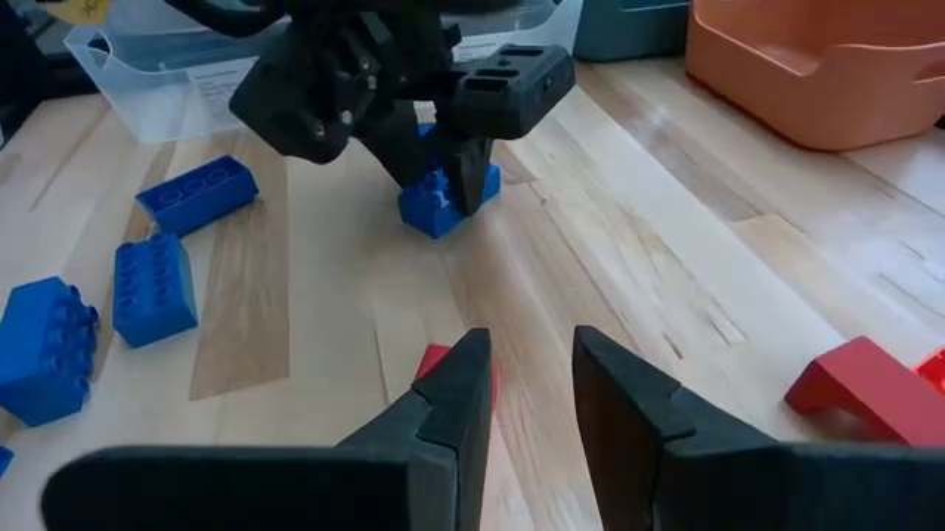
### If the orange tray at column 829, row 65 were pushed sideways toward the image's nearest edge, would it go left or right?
Right.

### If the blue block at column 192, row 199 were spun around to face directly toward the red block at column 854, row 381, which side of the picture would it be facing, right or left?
Right.

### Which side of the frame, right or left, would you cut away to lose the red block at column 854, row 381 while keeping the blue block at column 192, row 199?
Right.

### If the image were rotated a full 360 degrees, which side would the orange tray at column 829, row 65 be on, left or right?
Right.

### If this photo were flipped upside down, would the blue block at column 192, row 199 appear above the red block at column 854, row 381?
No.

